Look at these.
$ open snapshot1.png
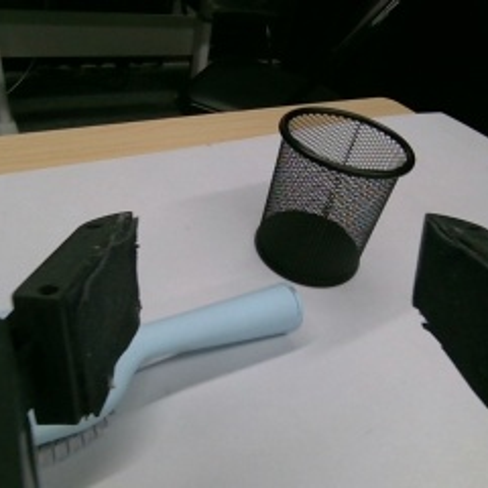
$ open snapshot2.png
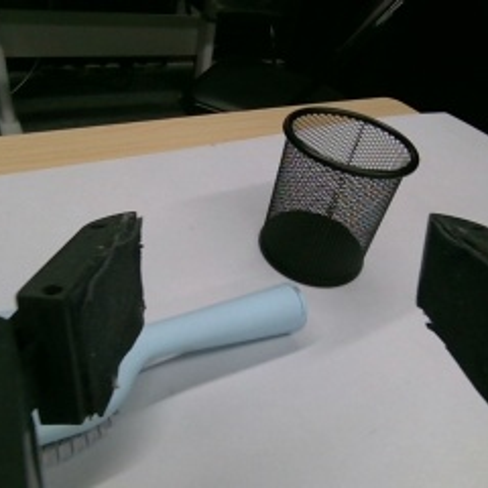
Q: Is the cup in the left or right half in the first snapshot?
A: Right.
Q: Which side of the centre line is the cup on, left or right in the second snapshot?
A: Right.
